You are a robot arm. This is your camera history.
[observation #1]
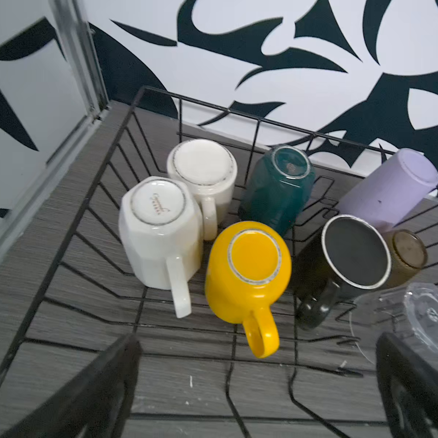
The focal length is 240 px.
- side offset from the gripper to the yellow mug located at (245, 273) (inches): left by 0.3
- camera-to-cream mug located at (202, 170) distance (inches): 10.8
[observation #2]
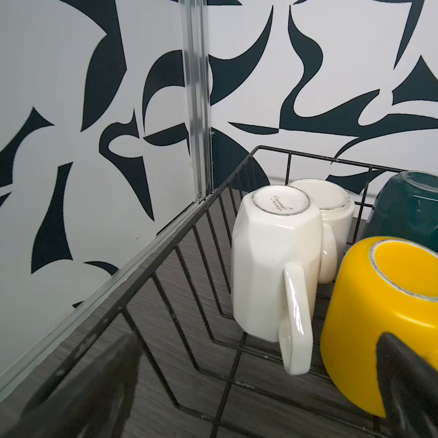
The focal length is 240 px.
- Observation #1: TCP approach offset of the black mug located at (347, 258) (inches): 5.3
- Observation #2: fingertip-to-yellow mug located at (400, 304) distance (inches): 3.4
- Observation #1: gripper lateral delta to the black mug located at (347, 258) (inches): right by 3.7
